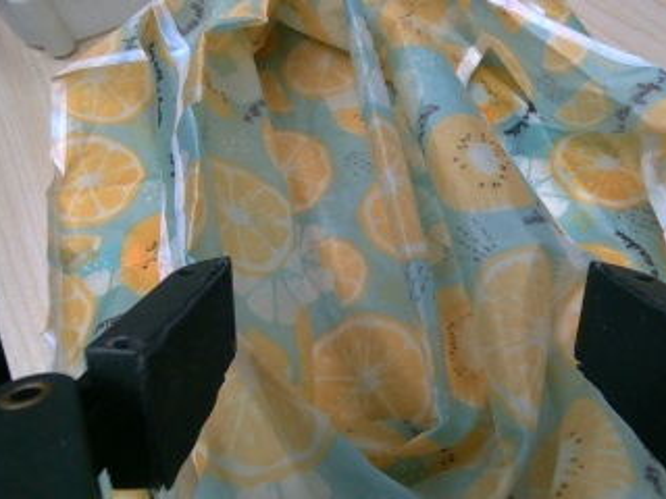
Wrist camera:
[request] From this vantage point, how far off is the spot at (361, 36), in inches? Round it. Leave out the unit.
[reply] 9
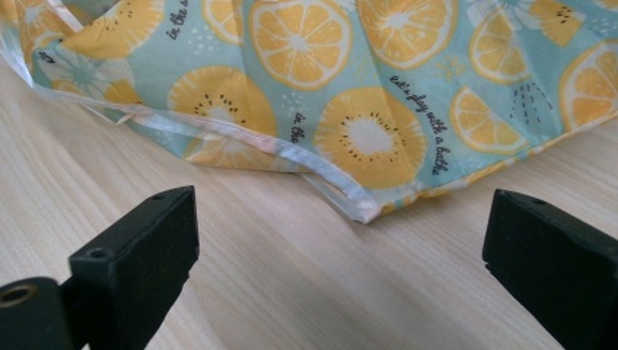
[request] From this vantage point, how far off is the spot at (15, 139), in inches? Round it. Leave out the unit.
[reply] 7
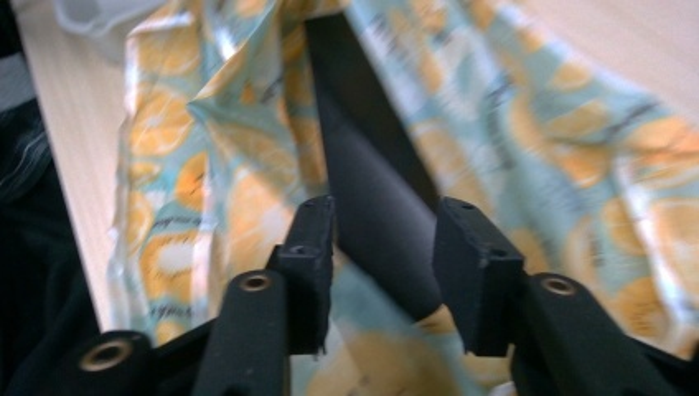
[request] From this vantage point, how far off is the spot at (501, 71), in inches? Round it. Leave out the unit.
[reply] 9
